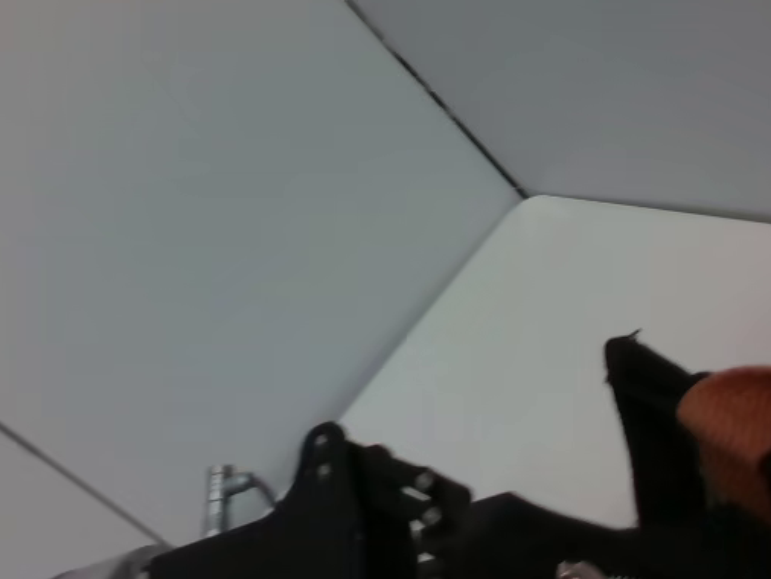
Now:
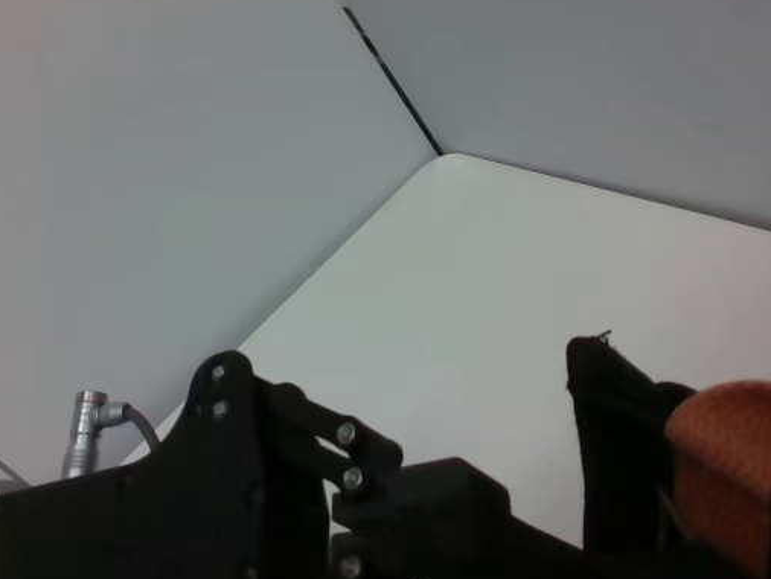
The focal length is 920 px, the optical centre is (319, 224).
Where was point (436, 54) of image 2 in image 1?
[506, 106]
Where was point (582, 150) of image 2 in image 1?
[658, 180]
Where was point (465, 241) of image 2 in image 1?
[556, 280]
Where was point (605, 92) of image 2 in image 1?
[668, 124]
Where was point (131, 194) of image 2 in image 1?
[239, 270]
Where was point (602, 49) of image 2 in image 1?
[656, 86]
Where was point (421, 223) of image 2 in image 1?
[513, 266]
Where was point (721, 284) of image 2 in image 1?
out of view
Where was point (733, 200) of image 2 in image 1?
out of view
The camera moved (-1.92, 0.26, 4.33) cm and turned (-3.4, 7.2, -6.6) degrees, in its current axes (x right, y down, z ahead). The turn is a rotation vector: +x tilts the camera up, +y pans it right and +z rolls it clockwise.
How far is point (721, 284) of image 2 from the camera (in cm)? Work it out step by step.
Match in image 1: out of view, so can't triangulate
Depth by eye ~ 47.4 cm
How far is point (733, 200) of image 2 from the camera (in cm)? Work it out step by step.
Match in image 1: out of view, so can't triangulate
Depth by eye ~ 51.1 cm
